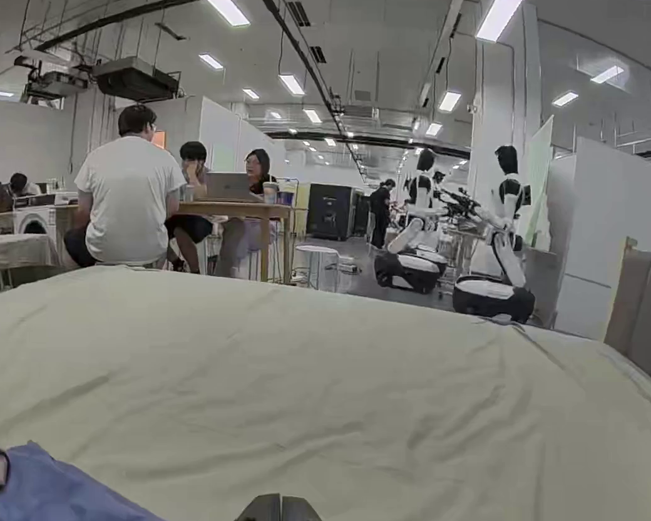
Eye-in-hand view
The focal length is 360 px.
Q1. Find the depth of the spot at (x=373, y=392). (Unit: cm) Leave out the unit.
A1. 50.4

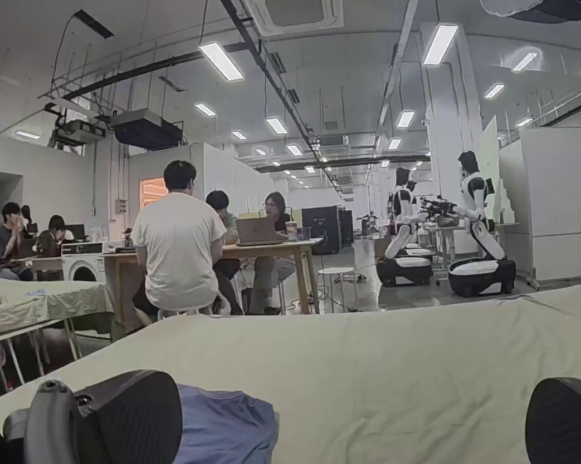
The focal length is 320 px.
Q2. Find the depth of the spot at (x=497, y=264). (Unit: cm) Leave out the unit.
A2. 268.8

